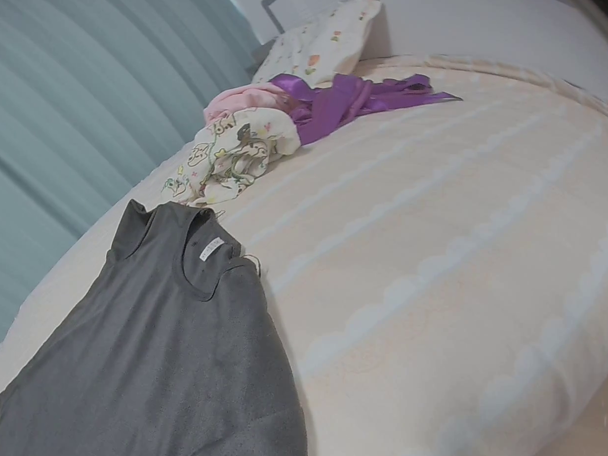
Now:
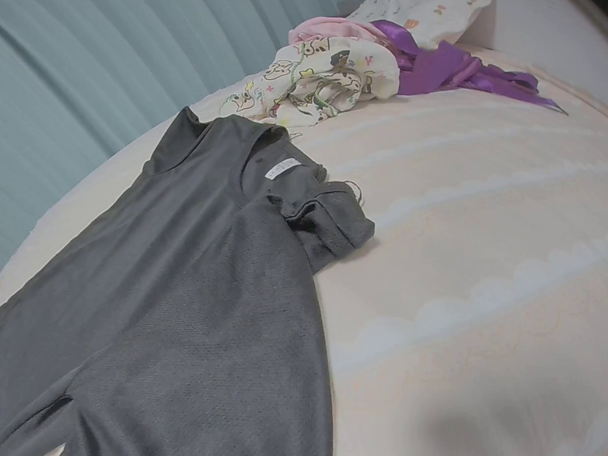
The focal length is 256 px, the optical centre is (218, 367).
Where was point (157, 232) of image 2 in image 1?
[125, 319]
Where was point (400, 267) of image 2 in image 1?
[293, 318]
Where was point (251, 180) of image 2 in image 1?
[189, 263]
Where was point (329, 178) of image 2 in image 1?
[241, 253]
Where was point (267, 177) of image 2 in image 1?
[201, 258]
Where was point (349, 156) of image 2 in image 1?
[259, 226]
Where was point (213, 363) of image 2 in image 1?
[174, 418]
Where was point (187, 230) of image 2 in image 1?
[147, 315]
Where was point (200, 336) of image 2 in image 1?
[164, 400]
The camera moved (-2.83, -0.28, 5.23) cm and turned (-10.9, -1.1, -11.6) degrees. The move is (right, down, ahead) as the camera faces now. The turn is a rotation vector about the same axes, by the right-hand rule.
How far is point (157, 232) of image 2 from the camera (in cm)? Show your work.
In image 1: (125, 319)
Lens distortion: too large to triangulate
Estimated depth ≈ 22.9 cm
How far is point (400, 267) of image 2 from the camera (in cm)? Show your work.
In image 1: (293, 318)
Lens distortion: too large to triangulate
Estimated depth ≈ 10.7 cm
